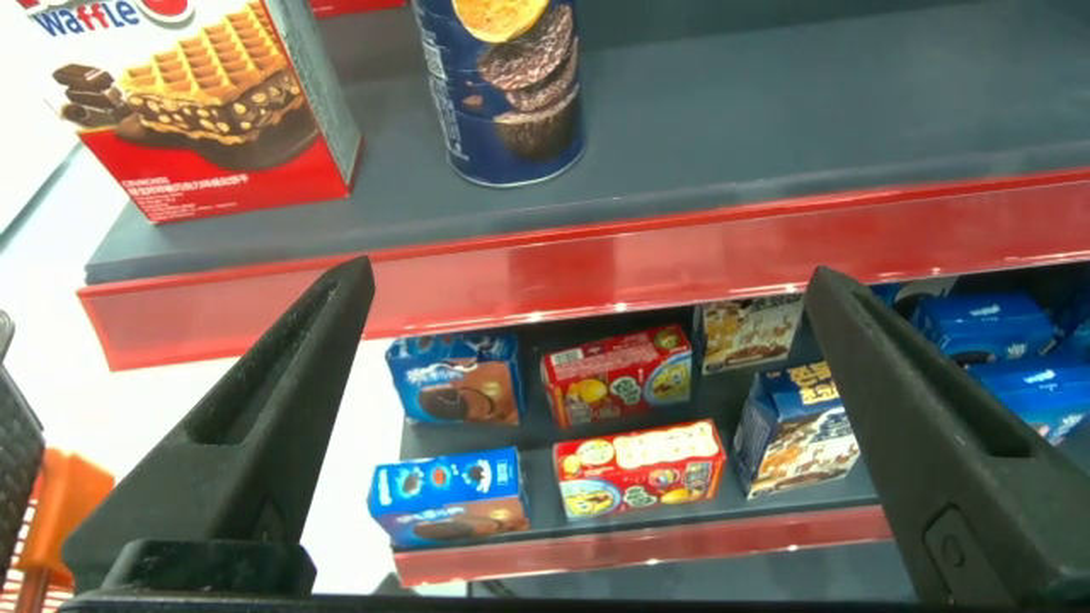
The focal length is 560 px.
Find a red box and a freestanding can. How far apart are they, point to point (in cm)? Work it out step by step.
Red box: pixel (641, 469), depth ≈ 43.5 cm
Freestanding can: pixel (501, 43), depth ≈ 17.9 cm
Offset across the image ≈ 22.7 cm
Depth offset = 43.5 − 17.9 = 25.6 cm
Straight-line distance = √(offset across the image² + depth offset²) = √(22.7² + 25.6²) = 34.2 cm
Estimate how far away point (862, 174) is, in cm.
20.8
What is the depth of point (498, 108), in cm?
19.6
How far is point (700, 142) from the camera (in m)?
0.23
